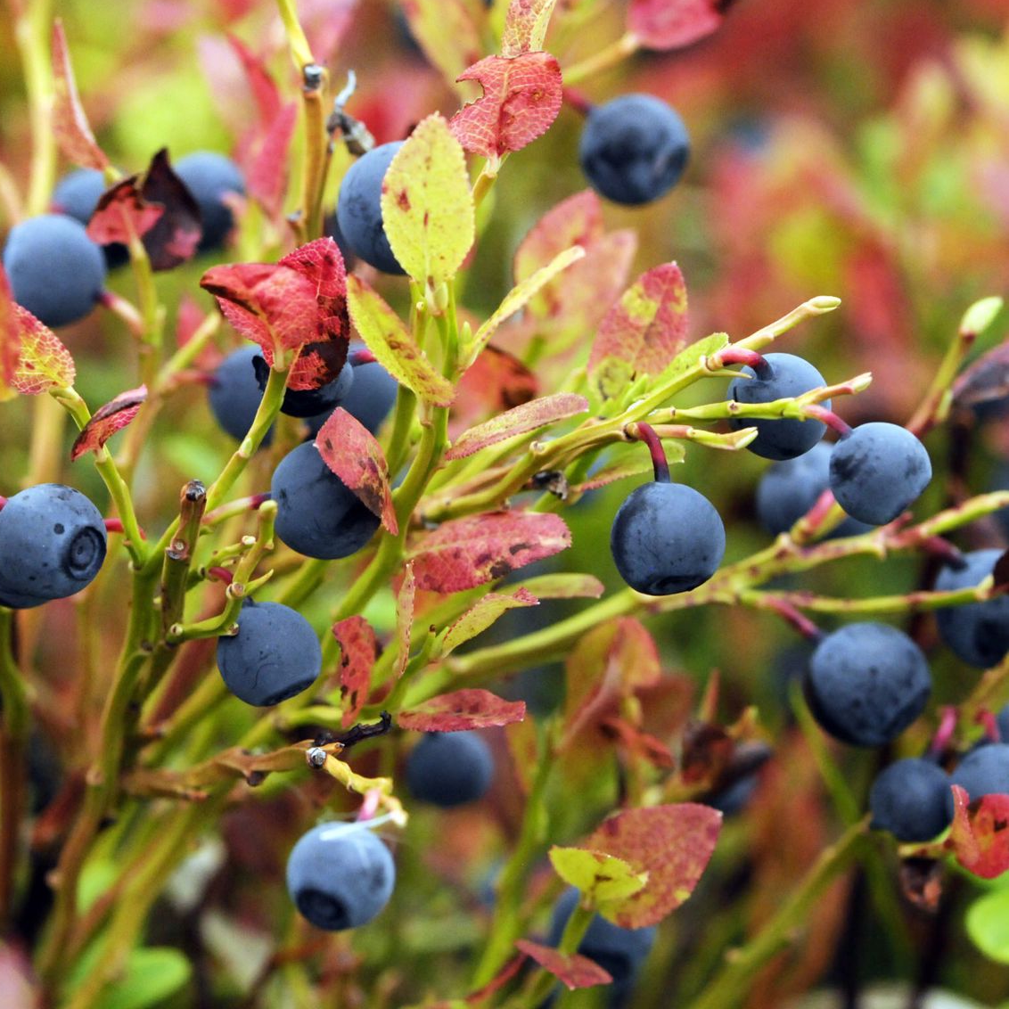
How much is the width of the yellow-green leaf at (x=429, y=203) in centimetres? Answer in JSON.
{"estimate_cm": 0.6}
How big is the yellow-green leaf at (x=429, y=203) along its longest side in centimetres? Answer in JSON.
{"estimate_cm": 1.1}
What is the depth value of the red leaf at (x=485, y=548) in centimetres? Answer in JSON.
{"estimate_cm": 15.3}
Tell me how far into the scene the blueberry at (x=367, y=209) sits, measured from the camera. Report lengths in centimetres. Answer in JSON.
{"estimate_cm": 16.0}
